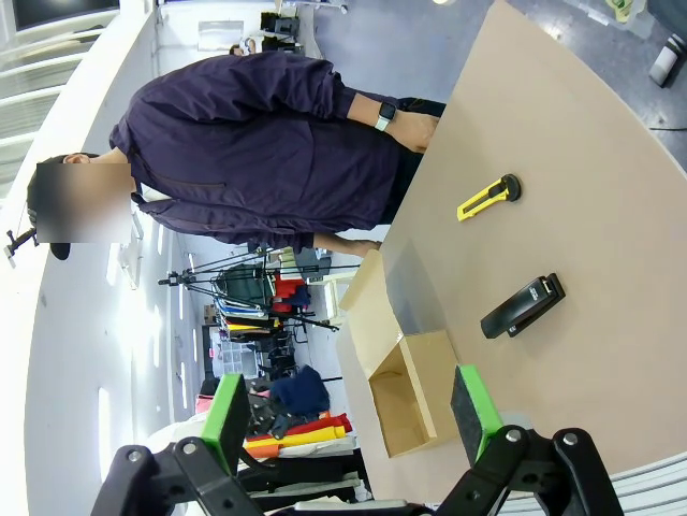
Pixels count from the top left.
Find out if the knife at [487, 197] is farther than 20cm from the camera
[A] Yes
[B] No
[A]
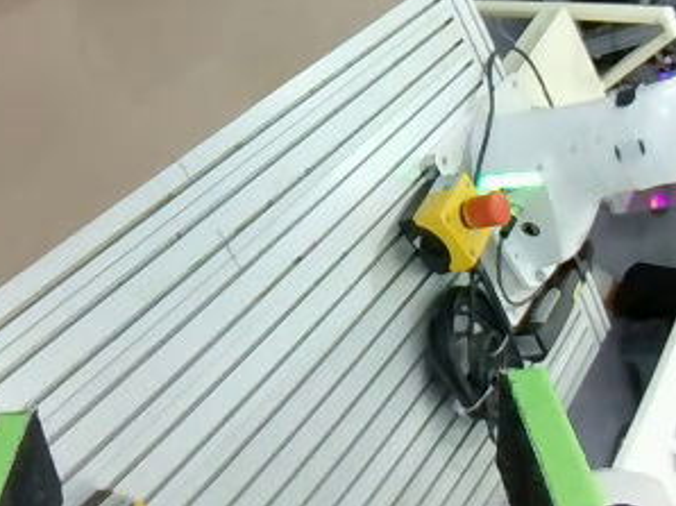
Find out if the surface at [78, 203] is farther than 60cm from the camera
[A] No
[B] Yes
[A]
